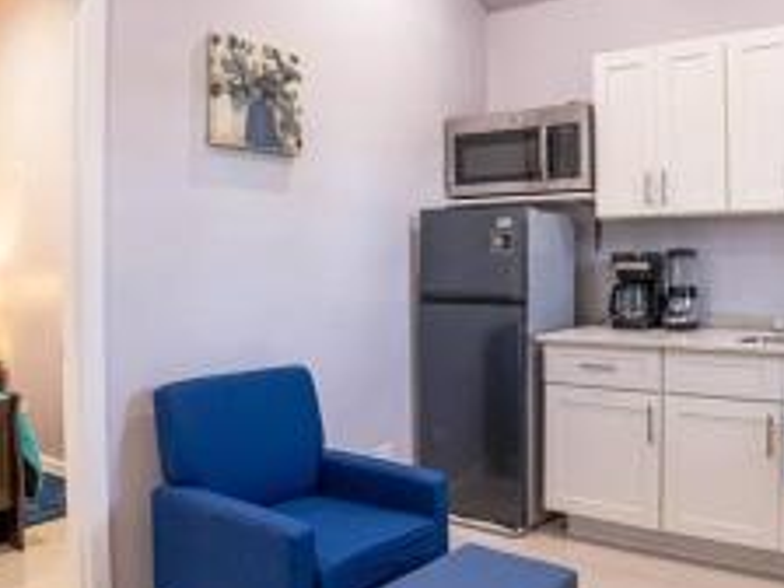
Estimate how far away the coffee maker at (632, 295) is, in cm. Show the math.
Endpoints: (635, 252), (635, 328)
Actual span ≈ 37.8 cm
Apparent span = 328 − 252 = 76 px
Focal length ≈ 780 px
Distance = focal length × actual span / apparent span = 780 × 37.8 / 76 = 387.9 cm
